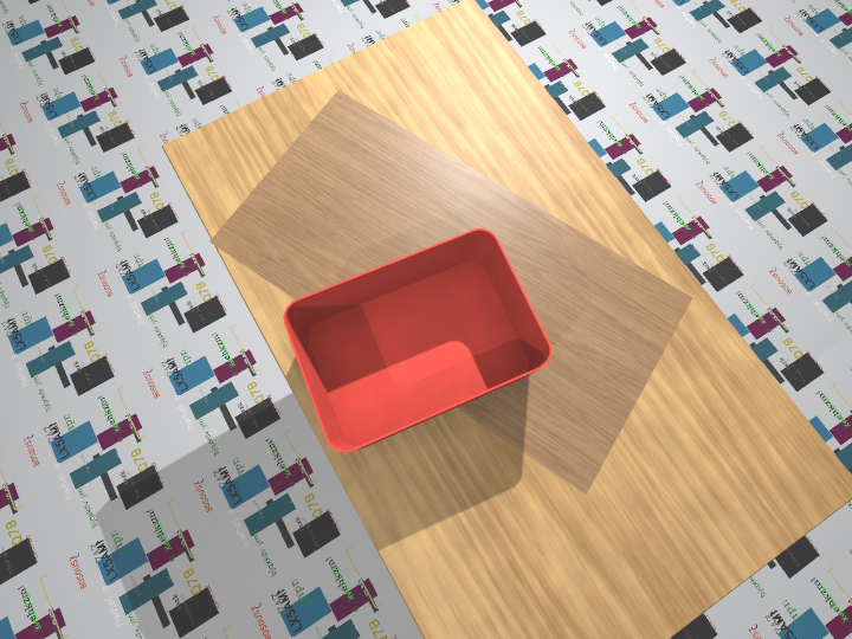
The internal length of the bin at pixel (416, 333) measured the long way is 24 cm.
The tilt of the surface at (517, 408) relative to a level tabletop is 0 deg.
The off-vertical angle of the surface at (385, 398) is 90 deg.
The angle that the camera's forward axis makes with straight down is 14 deg.
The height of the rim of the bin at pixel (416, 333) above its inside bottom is 9 cm.
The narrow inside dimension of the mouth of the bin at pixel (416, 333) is 16 cm.
